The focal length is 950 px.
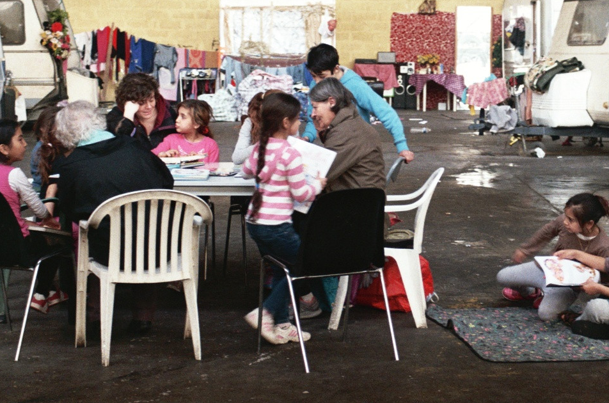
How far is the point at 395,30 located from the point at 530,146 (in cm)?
974

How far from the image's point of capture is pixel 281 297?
4.49 m

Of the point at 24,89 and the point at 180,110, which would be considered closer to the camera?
the point at 180,110

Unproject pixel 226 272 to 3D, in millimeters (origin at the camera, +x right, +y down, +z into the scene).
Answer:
(-490, 447, 6038)

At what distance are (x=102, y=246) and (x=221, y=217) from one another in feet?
12.4

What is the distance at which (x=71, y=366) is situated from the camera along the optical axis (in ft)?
13.9

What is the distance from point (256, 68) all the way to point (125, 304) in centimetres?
1394

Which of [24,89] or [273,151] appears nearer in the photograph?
[273,151]

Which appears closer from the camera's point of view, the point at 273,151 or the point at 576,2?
the point at 273,151

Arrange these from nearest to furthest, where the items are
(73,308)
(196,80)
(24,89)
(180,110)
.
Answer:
(73,308) → (180,110) → (24,89) → (196,80)

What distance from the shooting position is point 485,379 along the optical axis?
4.02m

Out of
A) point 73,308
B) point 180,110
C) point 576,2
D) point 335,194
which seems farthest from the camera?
point 576,2

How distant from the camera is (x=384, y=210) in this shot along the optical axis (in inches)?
166

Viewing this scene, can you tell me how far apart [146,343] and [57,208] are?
916 millimetres

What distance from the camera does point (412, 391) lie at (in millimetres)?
3882

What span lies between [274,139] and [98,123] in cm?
101

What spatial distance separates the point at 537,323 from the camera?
15.8 ft

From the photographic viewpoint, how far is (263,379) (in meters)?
4.06

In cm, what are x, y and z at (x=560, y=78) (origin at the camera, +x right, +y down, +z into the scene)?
(336, -162, 1230)

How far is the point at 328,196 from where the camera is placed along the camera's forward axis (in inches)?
161

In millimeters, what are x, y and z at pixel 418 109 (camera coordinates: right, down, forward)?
(2653, -2161, 22044)

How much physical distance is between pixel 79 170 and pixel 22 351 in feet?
2.92

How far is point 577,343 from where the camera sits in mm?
4441
